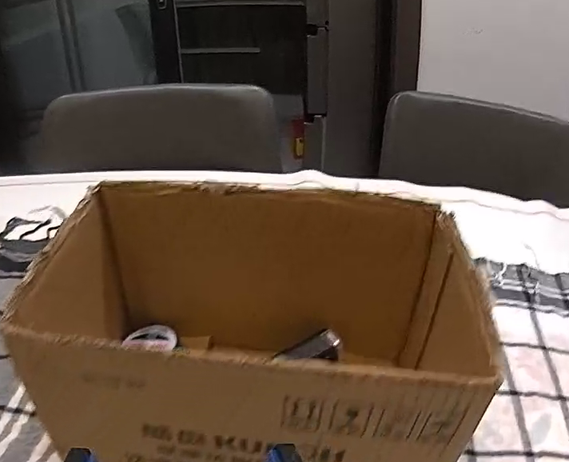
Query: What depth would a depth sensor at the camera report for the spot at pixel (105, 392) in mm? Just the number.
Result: 209
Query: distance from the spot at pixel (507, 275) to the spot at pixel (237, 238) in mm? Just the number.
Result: 338
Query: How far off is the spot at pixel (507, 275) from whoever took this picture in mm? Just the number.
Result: 512
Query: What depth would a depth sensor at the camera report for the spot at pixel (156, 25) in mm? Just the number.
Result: 1436
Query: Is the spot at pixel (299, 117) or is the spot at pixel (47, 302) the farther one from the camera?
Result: spot at pixel (299, 117)
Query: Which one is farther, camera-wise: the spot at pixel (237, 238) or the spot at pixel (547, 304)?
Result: spot at pixel (547, 304)
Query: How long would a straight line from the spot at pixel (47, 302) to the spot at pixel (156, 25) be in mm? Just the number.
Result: 1402
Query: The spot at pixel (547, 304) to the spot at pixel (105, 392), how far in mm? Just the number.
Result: 457
